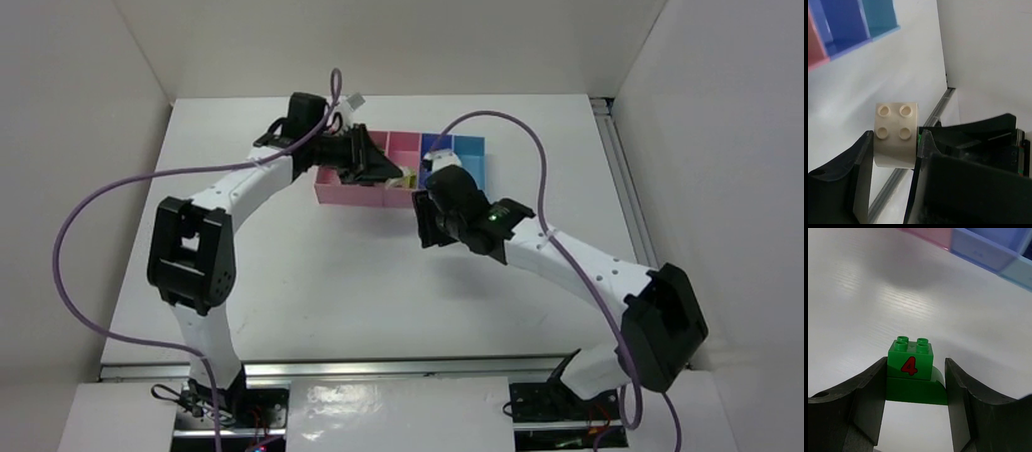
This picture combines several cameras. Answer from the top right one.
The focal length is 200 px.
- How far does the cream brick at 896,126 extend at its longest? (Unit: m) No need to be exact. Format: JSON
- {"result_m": 0.05}
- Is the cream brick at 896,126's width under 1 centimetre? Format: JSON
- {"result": false}
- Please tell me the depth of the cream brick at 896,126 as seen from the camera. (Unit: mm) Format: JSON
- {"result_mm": 139}
